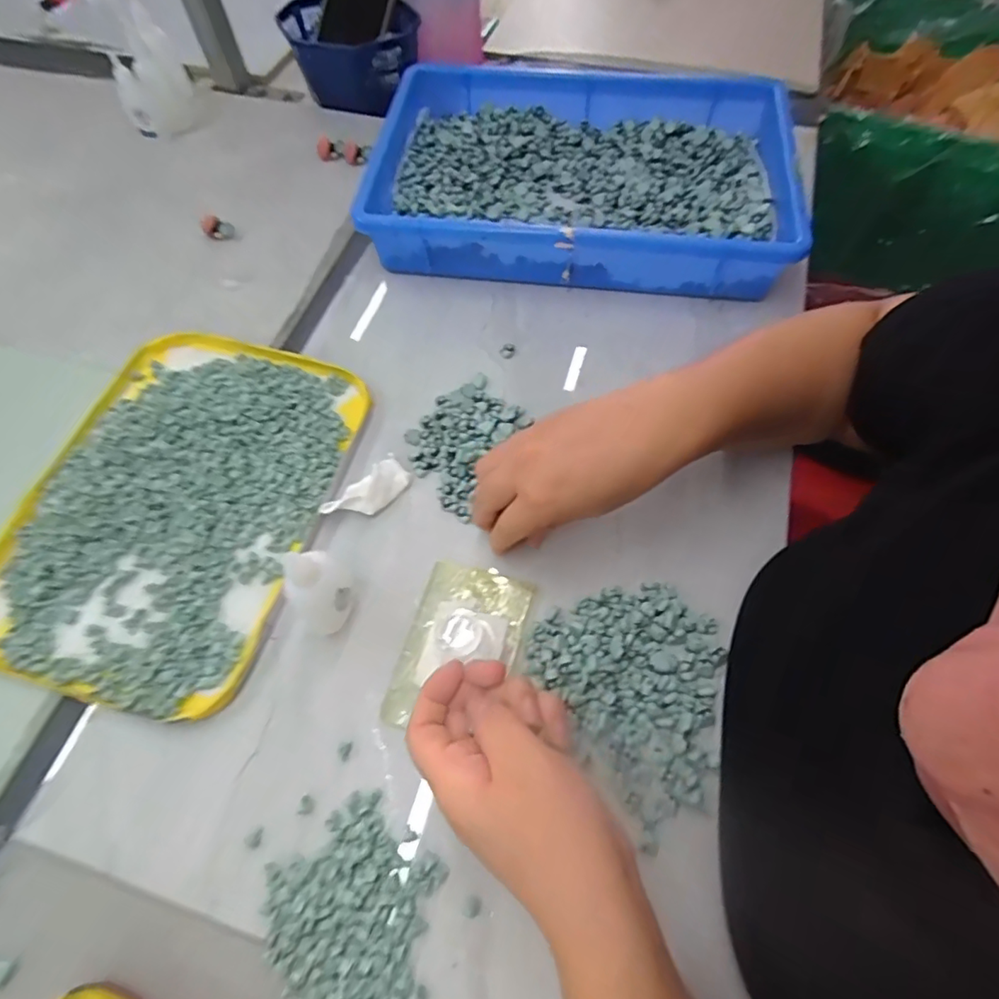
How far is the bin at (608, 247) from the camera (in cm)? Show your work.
Endpoints: (352, 201), (811, 218)
Physical span ~ 42.6 cm
Span in pixels = sqrt((811 - 352)**2 + (218 - 201)**2) = 459 px
Focal length ~ 550 px
Depth = focal length * physical span / span in pixels = 550 * 42.6 / 459 = 51.0 cm
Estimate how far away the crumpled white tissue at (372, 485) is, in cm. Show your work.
Endpoints: (321, 514), (394, 458)
Physical span ~ 6.5 cm
Span in pixels = sqrt((394 - 321)**2 + (514 - 458)**2) = 92 px
Depth = focal length * physical span / span in pixels = 550 * 6.5 / 92 = 38.9 cm
